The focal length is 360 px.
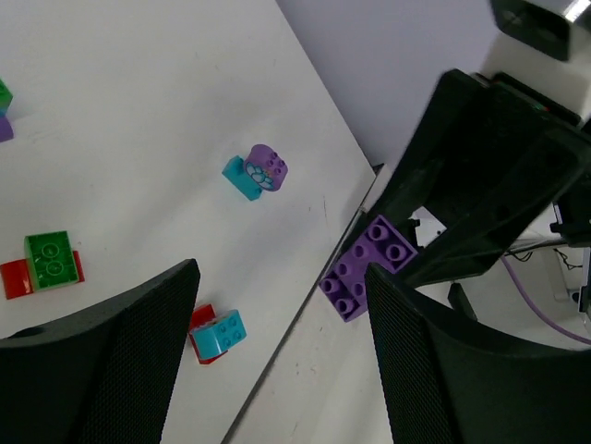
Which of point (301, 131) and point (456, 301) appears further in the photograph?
point (456, 301)

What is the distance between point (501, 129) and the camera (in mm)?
192

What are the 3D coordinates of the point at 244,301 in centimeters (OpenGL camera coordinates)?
(-6.9, -10.6, -50.2)

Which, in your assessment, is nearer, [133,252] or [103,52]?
[133,252]

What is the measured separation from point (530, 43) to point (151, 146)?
402 mm

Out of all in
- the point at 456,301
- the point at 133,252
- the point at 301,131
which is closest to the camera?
the point at 133,252

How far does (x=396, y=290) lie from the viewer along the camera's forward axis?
109 millimetres

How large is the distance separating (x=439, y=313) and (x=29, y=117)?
424mm

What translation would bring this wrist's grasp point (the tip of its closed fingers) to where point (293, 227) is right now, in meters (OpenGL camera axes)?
(0.004, 0.013, -0.460)

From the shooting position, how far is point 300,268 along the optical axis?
0.60m

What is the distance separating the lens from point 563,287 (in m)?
0.85

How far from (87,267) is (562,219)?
618 mm

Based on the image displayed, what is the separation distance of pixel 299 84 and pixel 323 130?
10.2cm

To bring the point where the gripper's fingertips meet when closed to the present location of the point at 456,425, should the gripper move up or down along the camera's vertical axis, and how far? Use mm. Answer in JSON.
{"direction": "down", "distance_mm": 21}

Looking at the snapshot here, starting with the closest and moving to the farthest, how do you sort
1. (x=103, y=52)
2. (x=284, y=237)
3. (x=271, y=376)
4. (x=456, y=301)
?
1. (x=103, y=52)
2. (x=271, y=376)
3. (x=284, y=237)
4. (x=456, y=301)

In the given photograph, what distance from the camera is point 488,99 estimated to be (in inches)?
7.59

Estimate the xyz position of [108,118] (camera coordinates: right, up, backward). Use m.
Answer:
(-0.217, 0.123, -0.418)

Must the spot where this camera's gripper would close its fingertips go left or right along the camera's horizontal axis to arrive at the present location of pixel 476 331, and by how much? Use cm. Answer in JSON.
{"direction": "right", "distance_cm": 4.7}

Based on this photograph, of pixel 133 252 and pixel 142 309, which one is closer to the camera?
pixel 142 309

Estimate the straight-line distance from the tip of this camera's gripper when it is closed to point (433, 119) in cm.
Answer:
12.7

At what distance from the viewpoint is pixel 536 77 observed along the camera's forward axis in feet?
0.60

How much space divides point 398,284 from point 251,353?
0.42 metres

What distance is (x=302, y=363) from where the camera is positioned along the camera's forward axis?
0.55 metres

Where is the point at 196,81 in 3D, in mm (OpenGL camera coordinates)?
(-143, 208, -525)

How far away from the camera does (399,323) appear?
102mm

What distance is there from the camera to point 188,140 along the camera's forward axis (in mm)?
494

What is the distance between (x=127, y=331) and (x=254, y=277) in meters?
0.44
